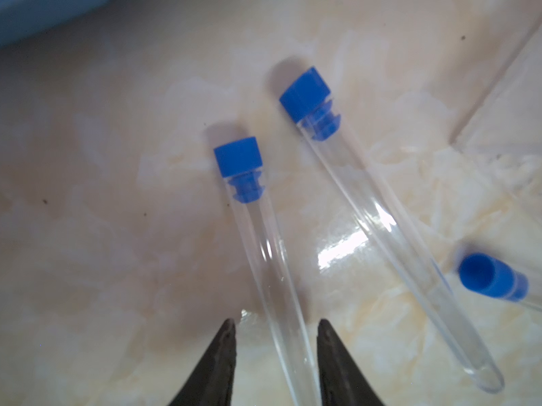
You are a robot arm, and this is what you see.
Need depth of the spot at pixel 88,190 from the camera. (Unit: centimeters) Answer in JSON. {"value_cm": 8.9}
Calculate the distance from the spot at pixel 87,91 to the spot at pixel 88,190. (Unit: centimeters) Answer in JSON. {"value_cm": 3.4}
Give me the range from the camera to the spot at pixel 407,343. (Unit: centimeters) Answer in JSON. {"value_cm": 11.1}
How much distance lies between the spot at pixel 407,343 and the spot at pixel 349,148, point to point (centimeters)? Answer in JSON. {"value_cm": 9.4}
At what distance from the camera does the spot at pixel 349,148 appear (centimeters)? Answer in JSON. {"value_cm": 9.0}
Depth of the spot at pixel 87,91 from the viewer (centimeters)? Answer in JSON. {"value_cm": 8.2}
